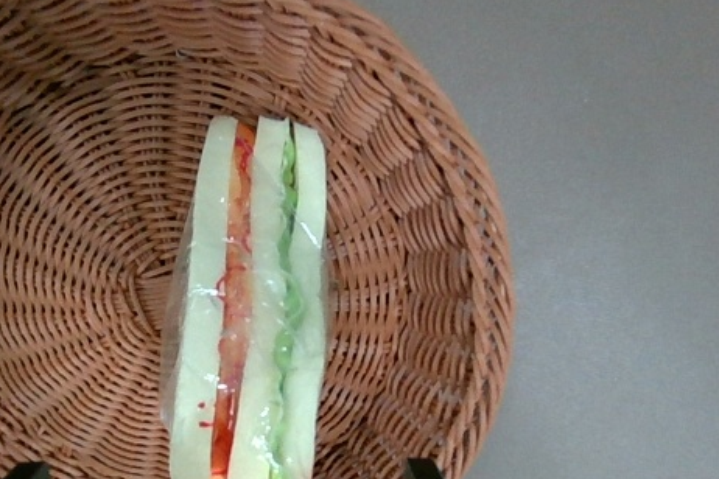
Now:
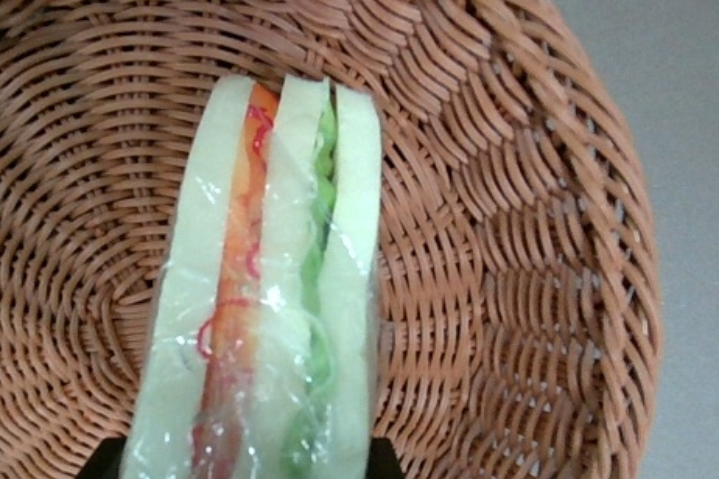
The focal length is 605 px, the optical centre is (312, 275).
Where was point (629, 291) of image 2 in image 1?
[492, 266]
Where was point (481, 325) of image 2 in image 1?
[405, 294]
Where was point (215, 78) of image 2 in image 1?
[210, 116]
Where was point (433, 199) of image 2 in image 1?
[367, 201]
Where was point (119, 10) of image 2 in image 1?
[141, 68]
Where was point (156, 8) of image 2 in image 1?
[167, 67]
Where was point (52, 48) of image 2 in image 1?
[93, 95]
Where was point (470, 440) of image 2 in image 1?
[399, 379]
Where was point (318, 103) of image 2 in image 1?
[282, 136]
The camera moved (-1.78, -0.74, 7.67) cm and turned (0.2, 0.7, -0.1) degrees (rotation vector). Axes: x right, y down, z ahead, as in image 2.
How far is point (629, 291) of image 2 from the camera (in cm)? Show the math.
In image 1: (492, 266)
Lens distortion: small
With the camera's turn undone = (492, 266) rotated by (-0.2, -0.7, 0.1) degrees = (484, 268)
Disparity in x = 484 - 629 = -145 px
Pixels from centre = 484 - 312 = 172 px
Depth = (focal length × move right - pixels from centre × move ahead) / disparity = (605 × (-1.78) - 172 × 7.67) / (-145) = (-1076.9 - 1319.24) / (-145) = -2396.14 / (-145) = 16.5 cm
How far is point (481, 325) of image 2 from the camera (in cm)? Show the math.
In image 1: (405, 294)
Lens distortion: small
With the camera's turn undone = (405, 294) rotated by (-0.2, -0.7, 0.1) degrees = (397, 296)
Disparity in x = 397 - 481 = -84 px
Pixels from centre = 397 - 312 = 85 px
Depth = (focal length × move right - pixels from centre × move ahead) / disparity = (605 × (-1.78) - 85 × 7.67) / (-84) = (-1076.9 - 651.95) / (-84) = -1728.85 / (-84) = 20.6 cm
